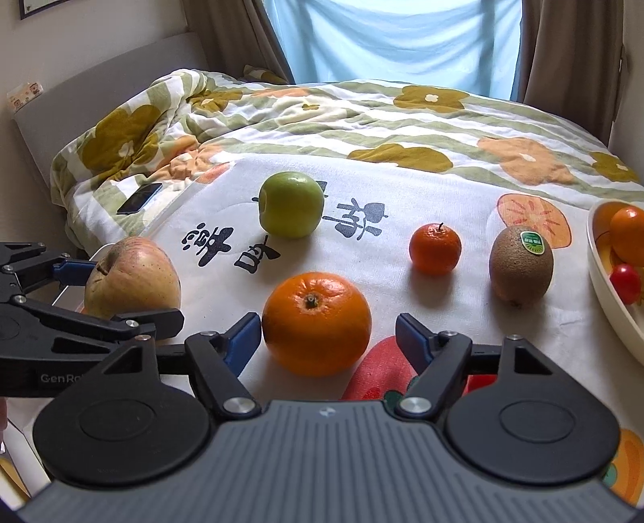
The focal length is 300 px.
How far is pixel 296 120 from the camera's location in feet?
3.016

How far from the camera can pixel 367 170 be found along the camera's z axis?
309 mm

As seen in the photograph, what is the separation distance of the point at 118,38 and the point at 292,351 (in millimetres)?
1551

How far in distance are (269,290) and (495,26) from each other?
61.21 inches

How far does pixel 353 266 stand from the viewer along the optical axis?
21.5 cm

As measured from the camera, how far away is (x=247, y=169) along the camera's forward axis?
0.336m

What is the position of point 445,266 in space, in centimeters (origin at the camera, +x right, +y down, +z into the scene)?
(8.1, 1.3, 19.1)

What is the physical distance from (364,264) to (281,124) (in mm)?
828

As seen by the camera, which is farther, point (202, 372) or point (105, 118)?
point (105, 118)

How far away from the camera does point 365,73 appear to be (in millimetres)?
1358

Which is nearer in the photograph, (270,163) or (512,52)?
(270,163)

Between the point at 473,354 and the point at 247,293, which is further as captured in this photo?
the point at 247,293

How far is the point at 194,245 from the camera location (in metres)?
0.248

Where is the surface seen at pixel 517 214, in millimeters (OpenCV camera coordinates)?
(180, -31, 239)

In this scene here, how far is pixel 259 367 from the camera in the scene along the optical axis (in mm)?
165

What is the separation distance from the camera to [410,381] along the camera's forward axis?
0.149 meters

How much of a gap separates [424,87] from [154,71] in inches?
47.17

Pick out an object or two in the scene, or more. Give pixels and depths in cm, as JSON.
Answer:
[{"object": "smooth green apple", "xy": [291, 208], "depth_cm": 21.9}, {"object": "big round orange", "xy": [316, 322], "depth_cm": 13.9}, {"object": "green sticker", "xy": [533, 243], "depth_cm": 16.4}, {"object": "small mandarin", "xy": [435, 249], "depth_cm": 18.9}]
